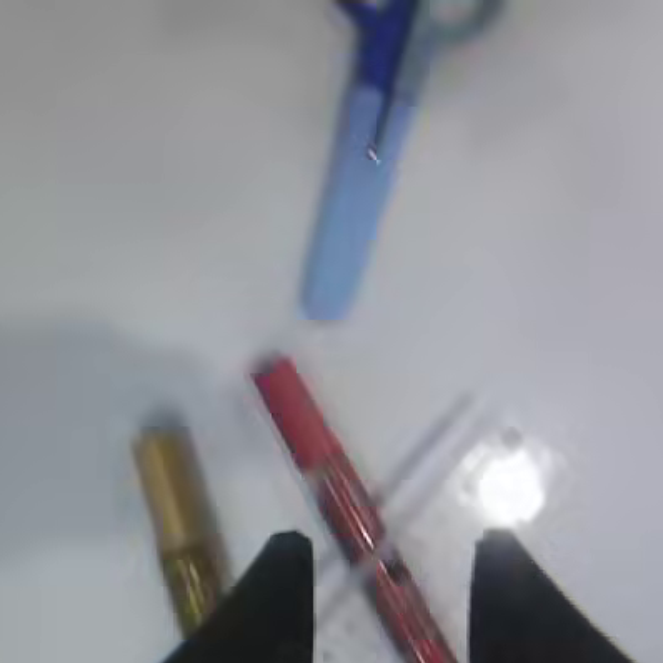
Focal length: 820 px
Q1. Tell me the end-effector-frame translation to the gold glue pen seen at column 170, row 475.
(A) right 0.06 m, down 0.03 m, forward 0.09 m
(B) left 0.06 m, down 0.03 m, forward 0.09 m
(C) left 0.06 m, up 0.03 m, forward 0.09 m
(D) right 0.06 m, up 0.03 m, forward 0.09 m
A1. (B)

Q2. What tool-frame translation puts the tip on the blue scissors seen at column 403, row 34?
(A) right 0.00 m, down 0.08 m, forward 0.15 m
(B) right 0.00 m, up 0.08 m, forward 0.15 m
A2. (B)

